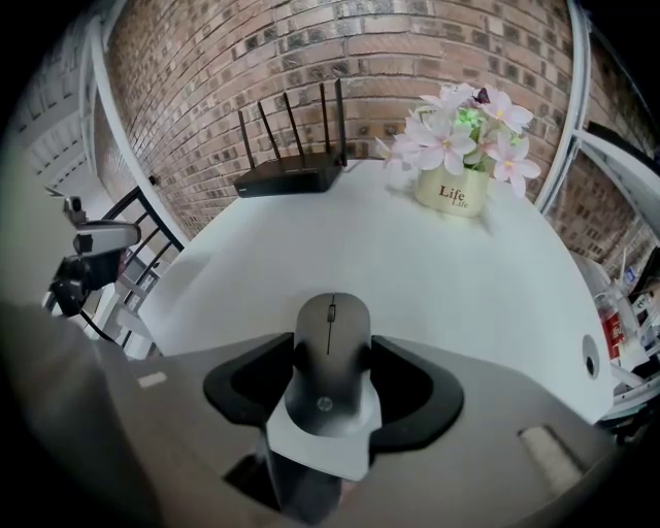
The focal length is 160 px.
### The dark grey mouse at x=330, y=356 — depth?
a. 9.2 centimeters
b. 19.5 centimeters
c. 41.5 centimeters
a

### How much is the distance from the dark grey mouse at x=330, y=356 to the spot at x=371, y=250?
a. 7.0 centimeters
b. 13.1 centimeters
b

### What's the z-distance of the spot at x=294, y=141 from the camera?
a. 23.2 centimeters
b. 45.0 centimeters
b

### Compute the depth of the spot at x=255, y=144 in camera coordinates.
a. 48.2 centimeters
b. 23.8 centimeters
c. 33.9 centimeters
a

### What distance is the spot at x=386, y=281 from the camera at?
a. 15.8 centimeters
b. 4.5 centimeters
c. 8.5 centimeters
a

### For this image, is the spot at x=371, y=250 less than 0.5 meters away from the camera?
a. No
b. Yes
b

